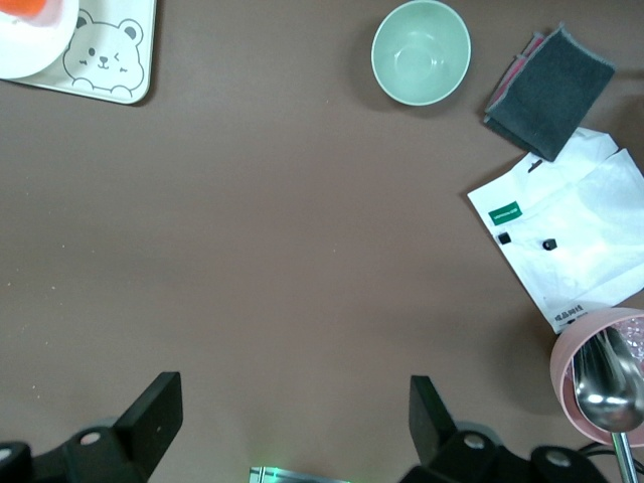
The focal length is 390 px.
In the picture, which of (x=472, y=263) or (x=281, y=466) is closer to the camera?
(x=472, y=263)

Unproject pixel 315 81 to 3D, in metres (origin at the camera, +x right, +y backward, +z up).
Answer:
(-0.013, -0.536, 0.224)

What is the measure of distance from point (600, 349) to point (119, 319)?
735 mm

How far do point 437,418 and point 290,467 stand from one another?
668 mm

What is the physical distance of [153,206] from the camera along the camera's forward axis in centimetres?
58.7

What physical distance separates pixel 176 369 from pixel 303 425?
0.234m

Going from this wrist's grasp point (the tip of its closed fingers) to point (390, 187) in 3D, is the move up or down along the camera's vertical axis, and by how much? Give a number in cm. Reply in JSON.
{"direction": "up", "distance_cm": 14.0}

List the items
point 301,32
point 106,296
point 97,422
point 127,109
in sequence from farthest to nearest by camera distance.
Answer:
1. point 97,422
2. point 106,296
3. point 127,109
4. point 301,32

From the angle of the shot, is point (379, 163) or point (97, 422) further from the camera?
point (97, 422)

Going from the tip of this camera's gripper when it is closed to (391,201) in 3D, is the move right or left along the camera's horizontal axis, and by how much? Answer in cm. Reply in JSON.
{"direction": "right", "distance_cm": 10.9}

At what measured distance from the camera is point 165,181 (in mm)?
578

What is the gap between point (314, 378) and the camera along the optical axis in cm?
64.1

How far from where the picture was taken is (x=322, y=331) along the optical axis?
2.035ft

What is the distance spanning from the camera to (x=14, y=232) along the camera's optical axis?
1.987 feet

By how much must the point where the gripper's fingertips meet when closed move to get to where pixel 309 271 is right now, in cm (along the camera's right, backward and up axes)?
(-1.3, -43.5, 1.7)

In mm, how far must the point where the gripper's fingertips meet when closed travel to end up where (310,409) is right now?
537

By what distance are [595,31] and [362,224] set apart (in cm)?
39.4

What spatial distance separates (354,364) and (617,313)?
0.379 meters

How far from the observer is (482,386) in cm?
62.8

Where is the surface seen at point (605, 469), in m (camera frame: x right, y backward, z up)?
(0.471, -0.649, -0.380)

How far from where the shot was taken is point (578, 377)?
556mm

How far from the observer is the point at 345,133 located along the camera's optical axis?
1.802ft

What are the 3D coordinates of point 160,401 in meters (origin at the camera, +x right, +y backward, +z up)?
(-0.055, -0.130, -0.053)

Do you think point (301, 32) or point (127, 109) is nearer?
point (301, 32)

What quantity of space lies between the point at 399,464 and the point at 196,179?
0.582 m

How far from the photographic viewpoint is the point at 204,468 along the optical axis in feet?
2.275

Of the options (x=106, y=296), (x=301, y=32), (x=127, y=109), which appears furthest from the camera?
(x=106, y=296)
